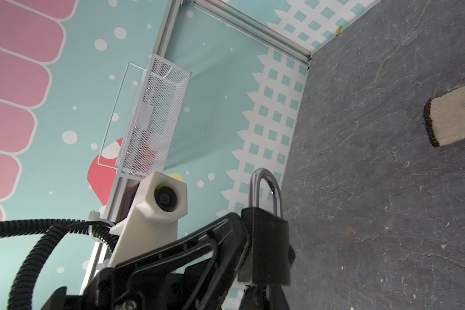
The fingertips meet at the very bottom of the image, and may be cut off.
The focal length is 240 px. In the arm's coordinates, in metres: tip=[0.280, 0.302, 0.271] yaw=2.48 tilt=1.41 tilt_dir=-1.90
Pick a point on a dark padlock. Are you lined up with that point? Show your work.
Dark padlock: pixel (265, 268)
Going straight down, the gripper lands at: (263, 304)
Error right in the picture ≈ 0.010 m
Error up in the picture ≈ 0.009 m
Picture right, in the arm's axes = (cos(yaw), sin(yaw)) = (cos(2.48), sin(2.48)) = (-0.789, 0.614)
Picture up, in the arm's axes = (-sin(yaw), cos(yaw)) = (-0.614, -0.789)
Move = error right · picture right + error up · picture up = 0.010 · (-0.789, 0.614) + 0.009 · (-0.614, -0.789) = (-0.013, -0.001) m
Target = tip + move = (0.280, 0.302) + (-0.013, -0.001) = (0.267, 0.301) m
Length of the move = √((-0.013)² + (-0.001)²) = 0.013 m
Lined up (within 0.02 m)? 0.013 < 0.02, so yes
